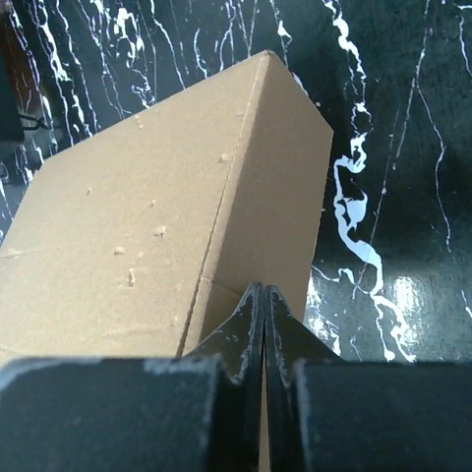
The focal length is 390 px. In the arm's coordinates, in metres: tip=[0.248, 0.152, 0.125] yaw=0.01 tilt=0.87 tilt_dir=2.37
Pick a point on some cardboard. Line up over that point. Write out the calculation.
Cardboard: at (144, 230)
Spot straight below the gripper: (301, 271)
Error right in the image ≈ -0.059 m
Error up in the image ≈ 0.017 m
Image right, in the arm's axes = (cos(yaw), sin(yaw)) = (cos(0.01), sin(0.01)) = (1.000, 0.010)
Image up, in the arm's axes = (-sin(yaw), cos(yaw)) = (-0.010, 1.000)
Move = error right × image right + error up × image up = -0.059 × (1.000, 0.010) + 0.017 × (-0.010, 1.000) = (-0.059, 0.016) m
Goal = tip + move = (0.248, 0.152) + (-0.059, 0.016) = (0.189, 0.168) m
Length of the move = √((-0.059)² + 0.016²) = 0.061 m
Already lined up (within 0.02 m)? 0.061 ≥ 0.02, so no
